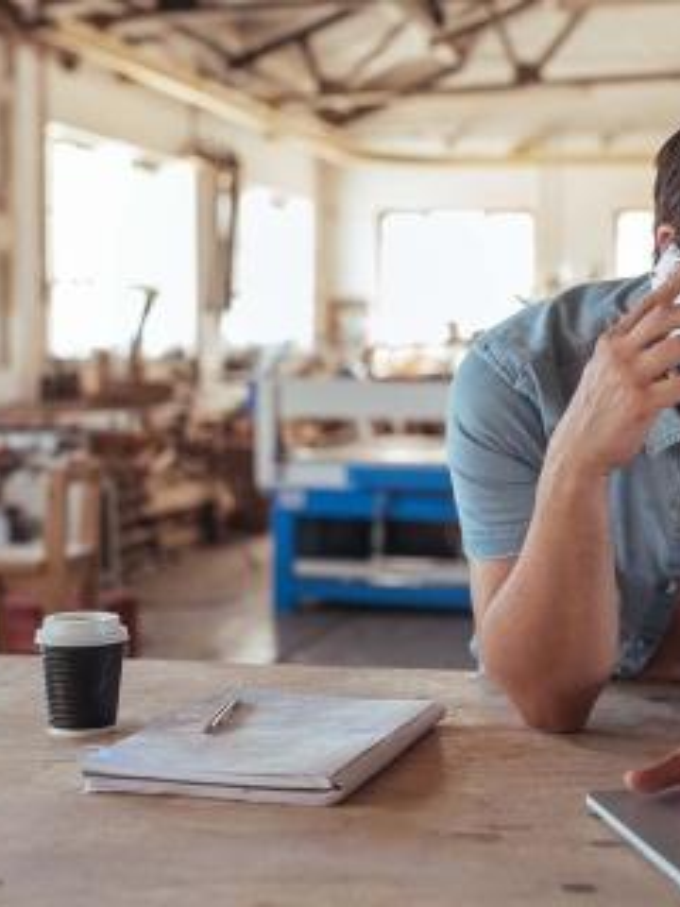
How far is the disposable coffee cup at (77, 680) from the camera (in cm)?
147.8
